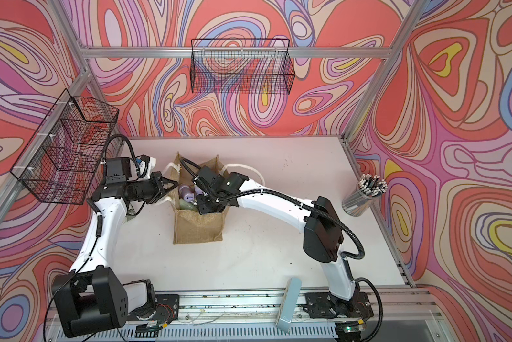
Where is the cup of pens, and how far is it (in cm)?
(369, 188), 82.3 cm
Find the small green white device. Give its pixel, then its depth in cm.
(127, 217), 92.2 cm
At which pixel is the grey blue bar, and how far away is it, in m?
(292, 295), 0.732 m
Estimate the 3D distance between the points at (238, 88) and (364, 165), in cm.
69.6
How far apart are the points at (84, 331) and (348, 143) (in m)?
1.305
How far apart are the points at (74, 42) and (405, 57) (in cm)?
120.3
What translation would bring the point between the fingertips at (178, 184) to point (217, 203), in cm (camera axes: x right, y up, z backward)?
13.2, -3.3, 16.1
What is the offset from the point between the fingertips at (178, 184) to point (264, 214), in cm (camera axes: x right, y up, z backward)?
25.1, -5.2, 20.0
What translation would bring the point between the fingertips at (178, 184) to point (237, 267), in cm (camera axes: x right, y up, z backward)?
19.8, -29.8, -5.5
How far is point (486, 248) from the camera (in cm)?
60.2
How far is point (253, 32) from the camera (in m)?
0.886
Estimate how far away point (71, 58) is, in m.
0.881
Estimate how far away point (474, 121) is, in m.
0.623
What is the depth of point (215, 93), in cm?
107.3
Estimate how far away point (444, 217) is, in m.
0.706
